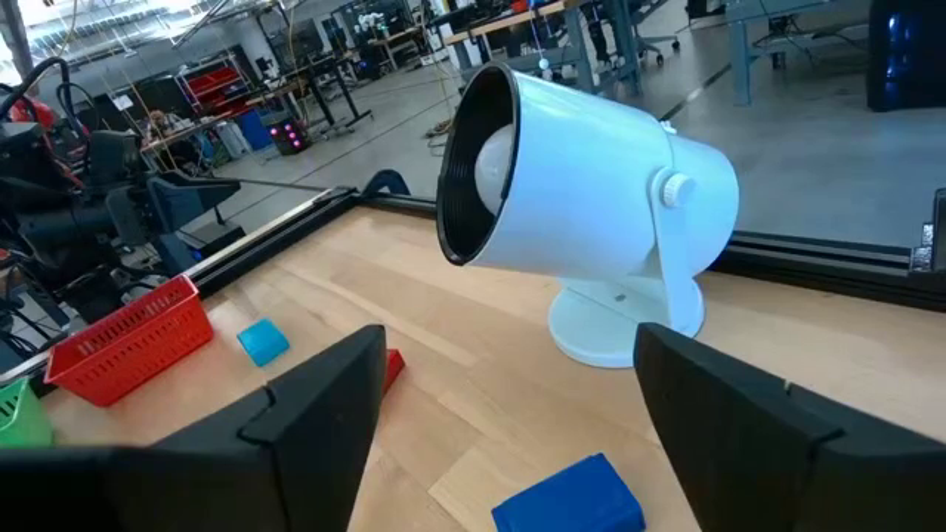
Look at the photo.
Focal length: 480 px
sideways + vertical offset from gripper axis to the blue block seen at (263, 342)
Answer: To center the blue block seen at (263, 342) on the tool axis, the gripper moves 211 millimeters left and 178 millimeters down.
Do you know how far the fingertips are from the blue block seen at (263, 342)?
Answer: Distance from the claw tips to the blue block seen at (263, 342) is estimated at 414 millimeters.
